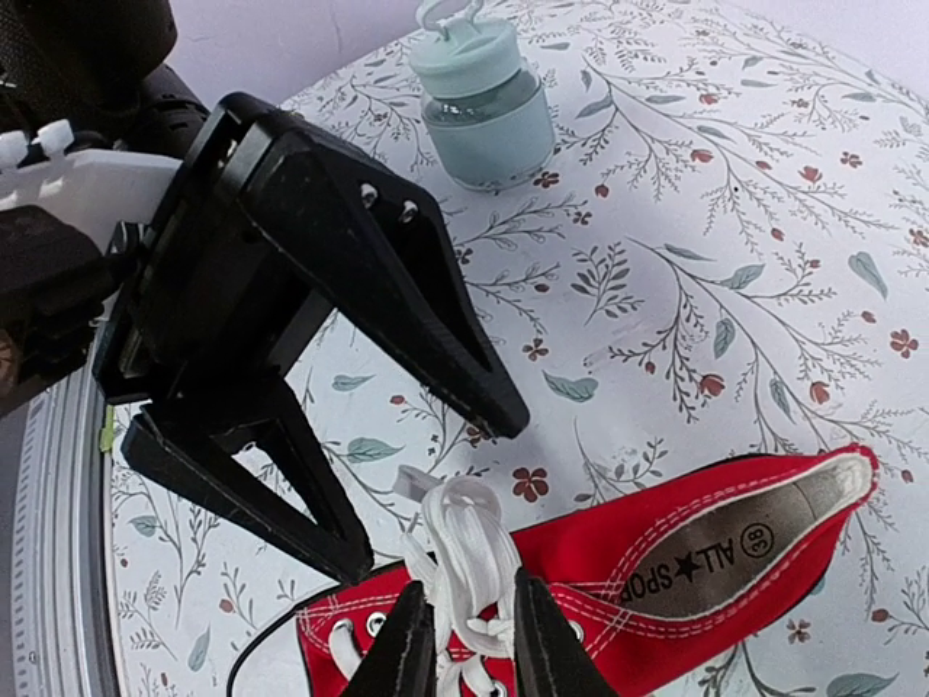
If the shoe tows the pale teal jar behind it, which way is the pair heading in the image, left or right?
right
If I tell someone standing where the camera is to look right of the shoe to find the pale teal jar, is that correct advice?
no
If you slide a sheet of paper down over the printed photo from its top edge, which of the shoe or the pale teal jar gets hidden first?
the pale teal jar
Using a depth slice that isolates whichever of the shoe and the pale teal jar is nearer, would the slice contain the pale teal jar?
no
